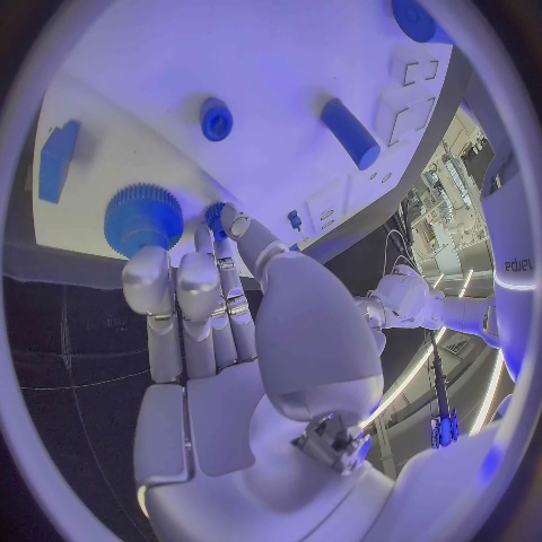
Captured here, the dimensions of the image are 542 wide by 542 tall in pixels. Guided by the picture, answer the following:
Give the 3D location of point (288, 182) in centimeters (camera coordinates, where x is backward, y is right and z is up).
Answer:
(-13.3, 2.1, 6.6)

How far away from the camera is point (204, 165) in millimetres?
75

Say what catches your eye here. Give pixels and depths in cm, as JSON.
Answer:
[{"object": "ribbed blue round knob", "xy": [145, 218], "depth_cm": 7.8}, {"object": "small blue peg", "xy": [215, 212], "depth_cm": 11.9}]

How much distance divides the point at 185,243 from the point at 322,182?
160 mm

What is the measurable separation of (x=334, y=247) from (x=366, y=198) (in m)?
0.26

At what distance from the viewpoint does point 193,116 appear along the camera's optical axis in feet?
0.17

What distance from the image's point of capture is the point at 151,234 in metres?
0.08

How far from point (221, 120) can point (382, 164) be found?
0.719ft

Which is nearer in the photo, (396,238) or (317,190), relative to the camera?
(317,190)

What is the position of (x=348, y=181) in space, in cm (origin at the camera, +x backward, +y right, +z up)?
(-17.1, 10.9, 9.5)

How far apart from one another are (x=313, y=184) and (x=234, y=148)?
109 millimetres

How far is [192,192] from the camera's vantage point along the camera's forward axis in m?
0.10

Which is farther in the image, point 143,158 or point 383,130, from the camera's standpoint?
point 383,130

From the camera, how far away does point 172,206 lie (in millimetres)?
90

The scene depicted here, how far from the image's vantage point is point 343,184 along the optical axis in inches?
6.87

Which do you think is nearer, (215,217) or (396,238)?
(215,217)

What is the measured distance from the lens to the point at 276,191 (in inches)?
5.41

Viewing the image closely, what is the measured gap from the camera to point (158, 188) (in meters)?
0.08
